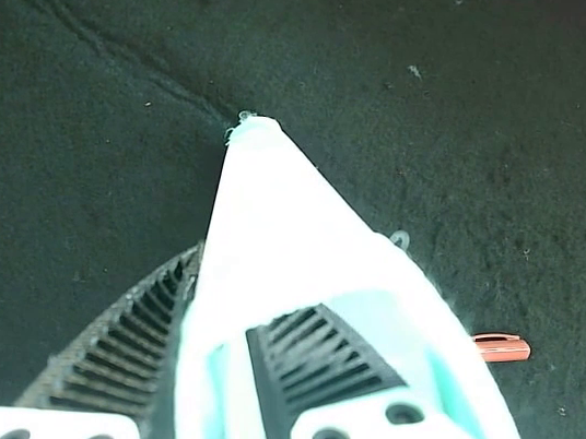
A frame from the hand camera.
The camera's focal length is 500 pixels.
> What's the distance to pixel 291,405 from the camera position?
approx. 8.8 centimetres
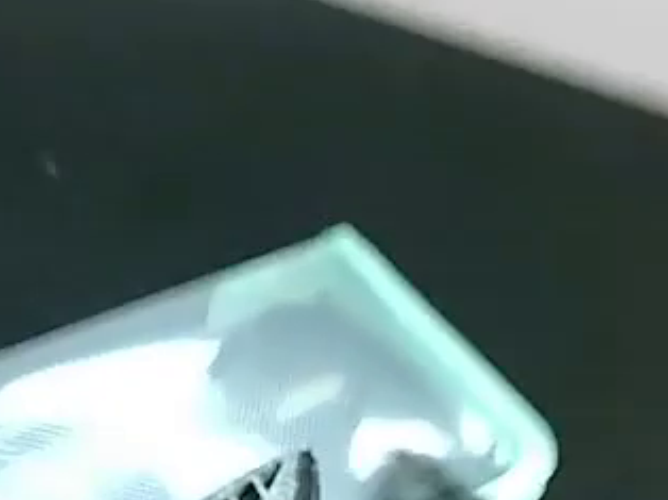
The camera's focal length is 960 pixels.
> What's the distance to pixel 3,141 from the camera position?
approx. 45.6 centimetres
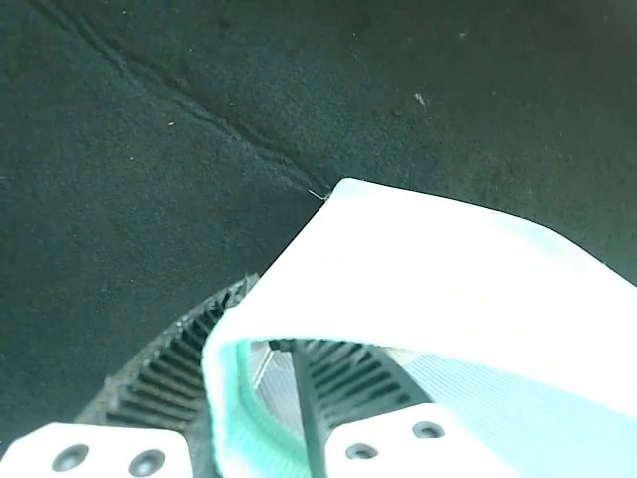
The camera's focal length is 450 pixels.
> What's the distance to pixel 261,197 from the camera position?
approx. 25.4 centimetres
